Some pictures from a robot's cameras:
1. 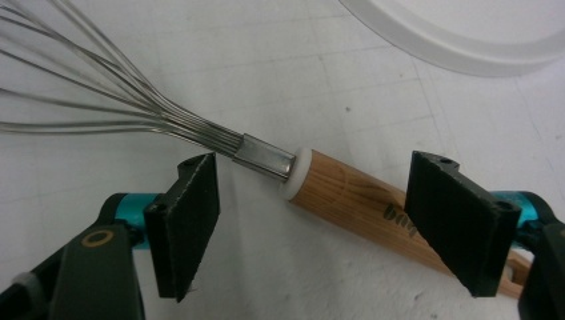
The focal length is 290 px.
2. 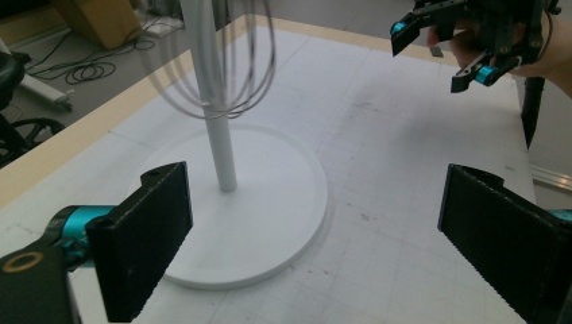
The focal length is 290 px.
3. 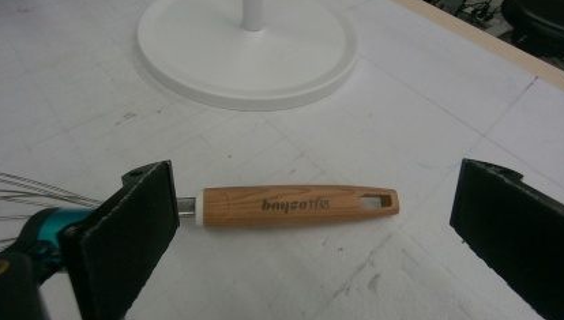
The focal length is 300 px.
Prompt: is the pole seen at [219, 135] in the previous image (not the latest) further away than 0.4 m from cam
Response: No.

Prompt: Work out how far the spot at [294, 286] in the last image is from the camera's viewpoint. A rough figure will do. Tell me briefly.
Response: 0.16 m.

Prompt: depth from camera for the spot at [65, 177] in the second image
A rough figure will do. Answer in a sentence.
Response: I'd say 0.33 m.

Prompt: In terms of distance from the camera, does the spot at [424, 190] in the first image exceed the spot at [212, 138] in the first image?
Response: No.

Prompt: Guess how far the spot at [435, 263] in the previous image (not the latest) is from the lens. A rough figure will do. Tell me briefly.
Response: Looks like 0.26 m.

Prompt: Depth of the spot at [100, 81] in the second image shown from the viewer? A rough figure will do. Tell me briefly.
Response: Maybe 1.59 m.

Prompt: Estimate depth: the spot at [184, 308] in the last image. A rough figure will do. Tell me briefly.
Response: 0.15 m from the camera.

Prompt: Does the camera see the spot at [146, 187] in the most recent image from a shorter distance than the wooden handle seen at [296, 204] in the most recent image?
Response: Yes.

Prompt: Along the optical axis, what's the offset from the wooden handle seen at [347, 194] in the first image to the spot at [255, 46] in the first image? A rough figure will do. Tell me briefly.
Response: About 0.03 m further away.

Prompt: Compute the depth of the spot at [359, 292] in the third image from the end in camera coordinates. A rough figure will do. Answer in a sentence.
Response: The depth is 0.11 m.

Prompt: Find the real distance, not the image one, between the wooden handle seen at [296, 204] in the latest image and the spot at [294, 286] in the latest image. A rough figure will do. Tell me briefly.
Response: Close to 0.04 m.

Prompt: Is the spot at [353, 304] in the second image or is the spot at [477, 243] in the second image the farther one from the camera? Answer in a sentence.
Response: I think the spot at [353, 304] in the second image.

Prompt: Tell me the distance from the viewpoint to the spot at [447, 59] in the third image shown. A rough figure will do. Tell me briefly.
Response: 0.30 m.

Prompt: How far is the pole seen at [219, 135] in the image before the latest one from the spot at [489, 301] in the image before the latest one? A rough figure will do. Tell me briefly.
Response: roughly 0.26 m

